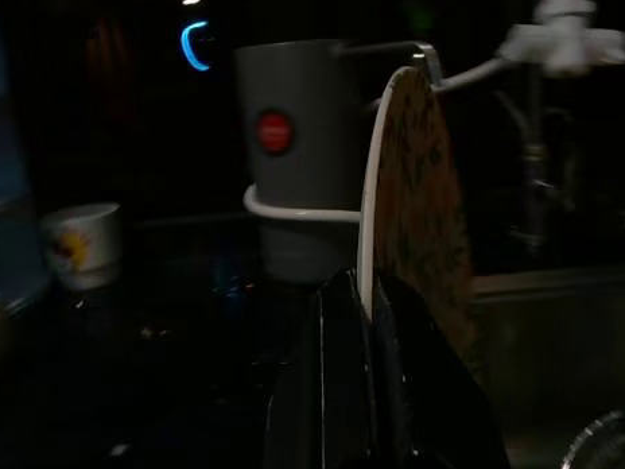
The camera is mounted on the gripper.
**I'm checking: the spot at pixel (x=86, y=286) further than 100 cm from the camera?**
No.

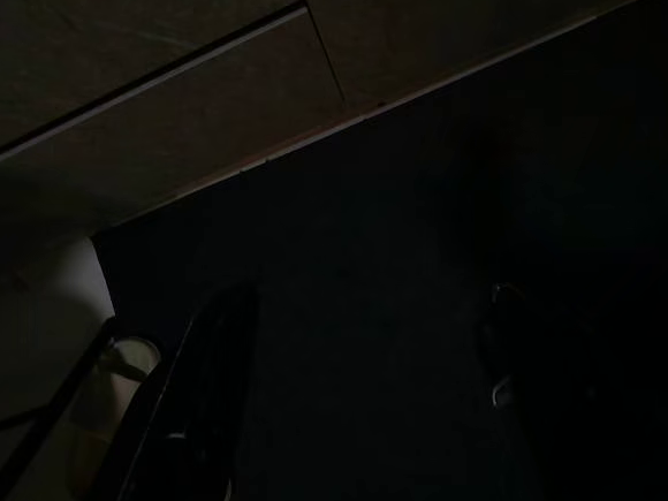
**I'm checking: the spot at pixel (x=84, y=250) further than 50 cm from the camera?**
Yes.

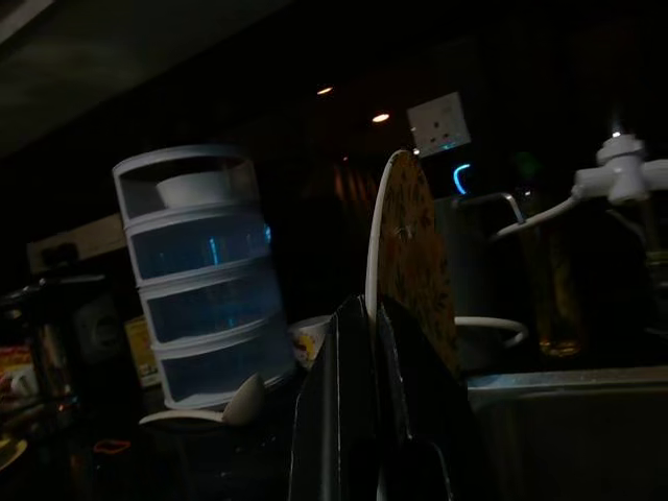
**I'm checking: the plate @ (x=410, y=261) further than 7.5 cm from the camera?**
Yes.

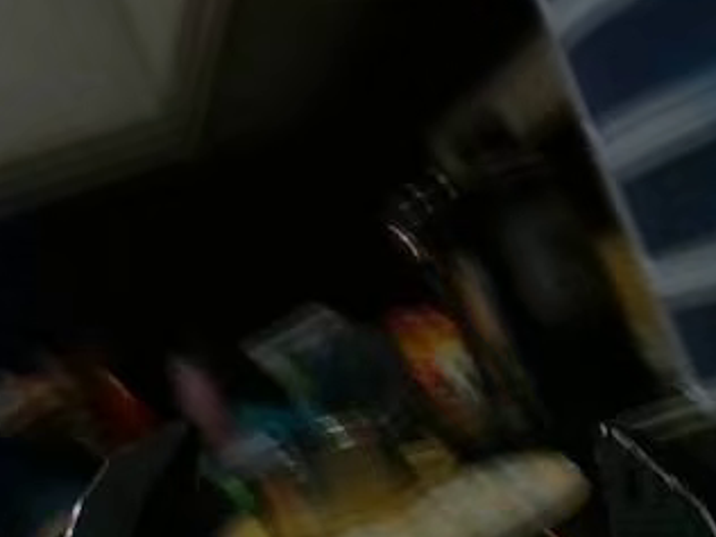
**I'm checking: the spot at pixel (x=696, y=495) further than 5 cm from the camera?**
Yes.

